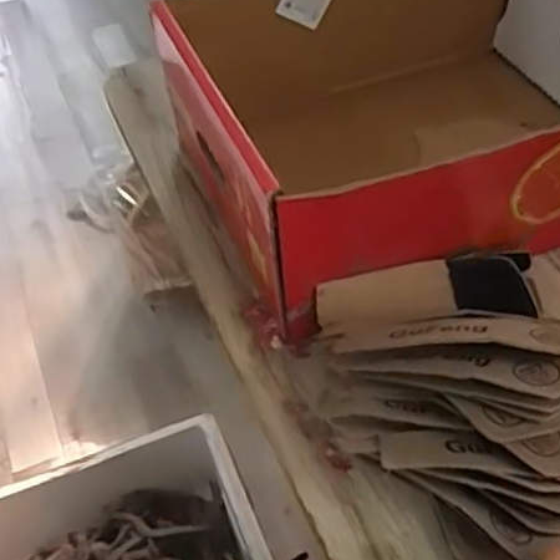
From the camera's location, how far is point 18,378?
132.5cm

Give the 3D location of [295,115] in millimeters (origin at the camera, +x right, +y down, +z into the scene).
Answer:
(16, -162, 770)

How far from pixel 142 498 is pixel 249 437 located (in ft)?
0.70

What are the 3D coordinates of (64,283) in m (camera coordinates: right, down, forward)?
(-0.416, 0.006, 1.525)

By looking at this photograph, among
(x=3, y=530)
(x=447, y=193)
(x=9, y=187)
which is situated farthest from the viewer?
(x=9, y=187)

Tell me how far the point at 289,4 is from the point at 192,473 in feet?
1.96

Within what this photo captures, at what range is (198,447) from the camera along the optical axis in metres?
0.97

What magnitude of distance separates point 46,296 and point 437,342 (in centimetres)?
117.4

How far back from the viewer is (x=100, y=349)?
1328 millimetres

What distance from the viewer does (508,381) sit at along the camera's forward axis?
0.42 metres

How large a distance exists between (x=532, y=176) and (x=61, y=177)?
4.569 feet

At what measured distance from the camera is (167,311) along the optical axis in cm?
138.4

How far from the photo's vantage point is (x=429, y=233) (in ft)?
1.78

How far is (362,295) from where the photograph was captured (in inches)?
21.49

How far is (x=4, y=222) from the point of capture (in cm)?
171.4

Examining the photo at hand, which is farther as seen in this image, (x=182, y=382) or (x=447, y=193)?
(x=182, y=382)

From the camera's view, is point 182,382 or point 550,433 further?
point 182,382

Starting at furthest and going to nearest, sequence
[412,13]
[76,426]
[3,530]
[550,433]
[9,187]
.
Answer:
[9,187]
[76,426]
[3,530]
[412,13]
[550,433]

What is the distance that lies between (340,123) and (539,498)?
467 mm

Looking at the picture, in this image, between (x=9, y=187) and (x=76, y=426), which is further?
(x=9, y=187)

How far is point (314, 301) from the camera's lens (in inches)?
21.34

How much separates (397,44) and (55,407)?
0.80 meters

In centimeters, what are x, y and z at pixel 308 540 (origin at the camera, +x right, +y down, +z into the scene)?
(3.7, 34.6, 102.4)
